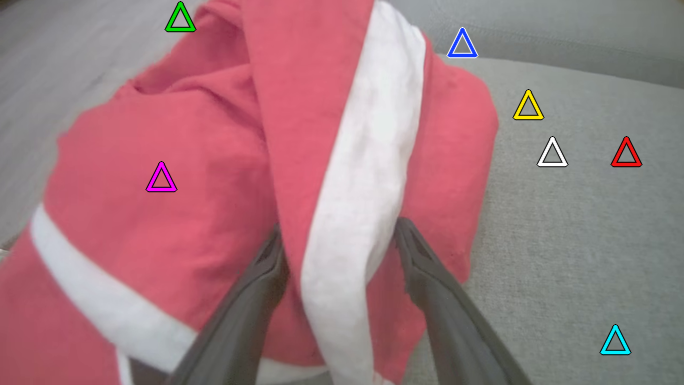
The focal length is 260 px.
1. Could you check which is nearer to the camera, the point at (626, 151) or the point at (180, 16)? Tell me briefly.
Closer: the point at (626, 151)
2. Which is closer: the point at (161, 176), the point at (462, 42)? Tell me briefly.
That would be the point at (161, 176).
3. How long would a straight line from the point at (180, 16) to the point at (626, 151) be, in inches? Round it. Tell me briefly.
About 57 inches.
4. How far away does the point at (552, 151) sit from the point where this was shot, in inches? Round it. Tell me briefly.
Looks like 7 inches.
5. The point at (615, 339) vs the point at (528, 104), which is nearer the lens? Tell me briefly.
Closer: the point at (615, 339)
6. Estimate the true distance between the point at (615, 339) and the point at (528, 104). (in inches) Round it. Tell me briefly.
Approximately 7 inches.
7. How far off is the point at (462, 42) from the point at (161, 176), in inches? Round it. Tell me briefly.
Best guess: 18 inches.
